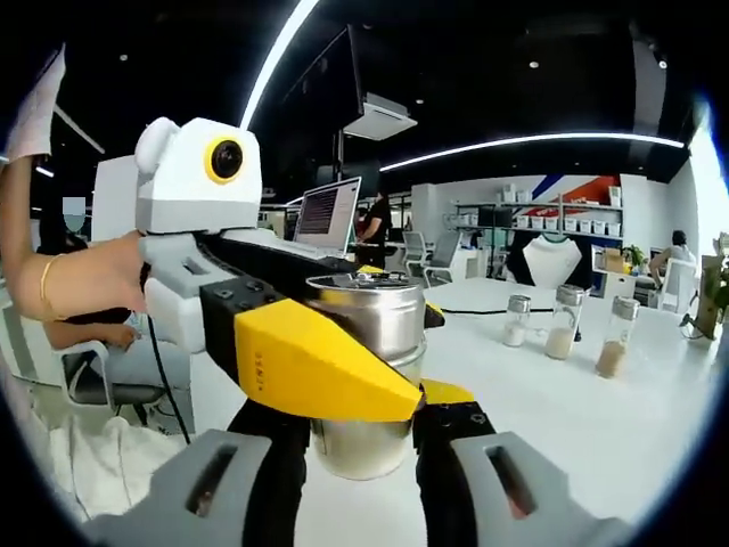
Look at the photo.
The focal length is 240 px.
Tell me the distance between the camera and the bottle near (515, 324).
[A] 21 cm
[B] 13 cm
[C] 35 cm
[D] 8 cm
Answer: C
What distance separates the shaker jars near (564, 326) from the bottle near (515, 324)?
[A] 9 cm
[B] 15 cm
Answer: A
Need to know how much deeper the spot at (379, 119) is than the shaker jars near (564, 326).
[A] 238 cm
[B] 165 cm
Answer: A
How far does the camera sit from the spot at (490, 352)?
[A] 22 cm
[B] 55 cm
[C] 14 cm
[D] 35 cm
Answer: D
